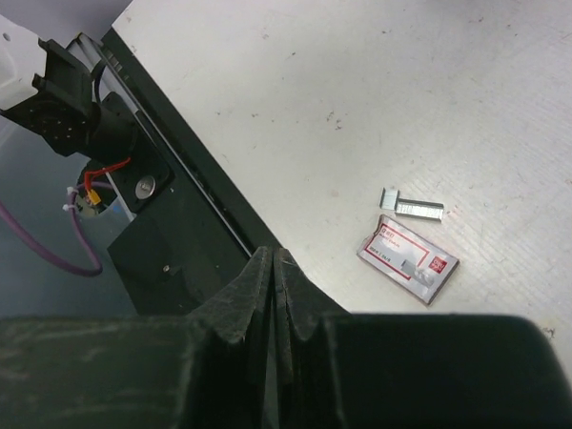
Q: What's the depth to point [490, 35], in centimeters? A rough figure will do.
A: roughly 32 cm
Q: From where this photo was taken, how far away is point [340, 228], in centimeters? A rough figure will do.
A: roughly 33 cm
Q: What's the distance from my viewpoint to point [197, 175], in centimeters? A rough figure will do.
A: roughly 43 cm
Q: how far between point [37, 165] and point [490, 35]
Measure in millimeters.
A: roughly 619 mm
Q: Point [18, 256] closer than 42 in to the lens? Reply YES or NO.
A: YES
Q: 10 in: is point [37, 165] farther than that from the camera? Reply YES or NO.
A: YES
